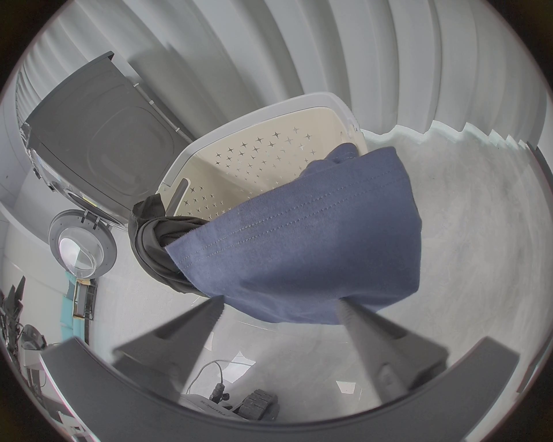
the point at x=181, y=257–the blue garment at pixel x=310, y=242 distance - 10 cm
depth of the blue garment at pixel x=310, y=242 - 8 cm
more distant of the point at x=188, y=199 / the point at x=181, y=257 - the point at x=188, y=199
lens-to-point at x=201, y=253 distance - 10 cm
the point at x=188, y=129 camera distance - 55 cm
the point at x=147, y=201 depth - 22 cm
the point at x=356, y=148 distance to camera - 11 cm
